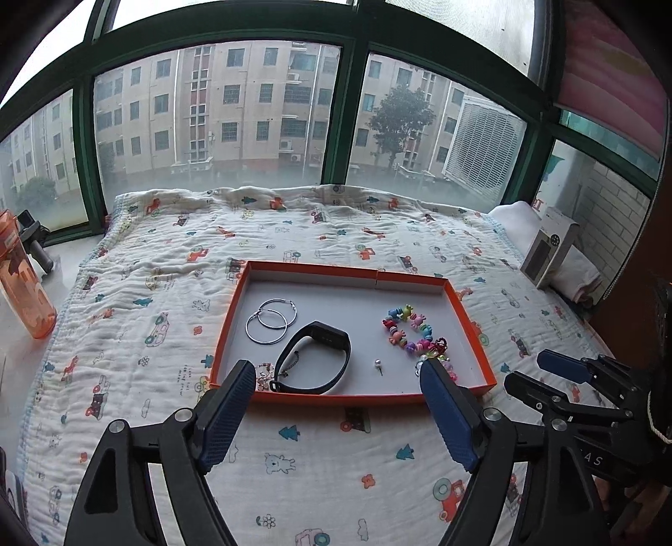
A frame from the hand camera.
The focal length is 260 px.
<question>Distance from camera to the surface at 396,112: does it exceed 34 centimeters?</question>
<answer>yes</answer>
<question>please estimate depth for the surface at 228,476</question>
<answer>Roughly 16.6 centimeters.</answer>
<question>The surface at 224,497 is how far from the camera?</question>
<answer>About 15.0 centimeters from the camera.</answer>
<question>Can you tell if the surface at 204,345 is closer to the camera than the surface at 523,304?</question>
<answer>yes</answer>
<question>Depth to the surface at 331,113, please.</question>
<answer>45.3 centimeters, roughly.</answer>
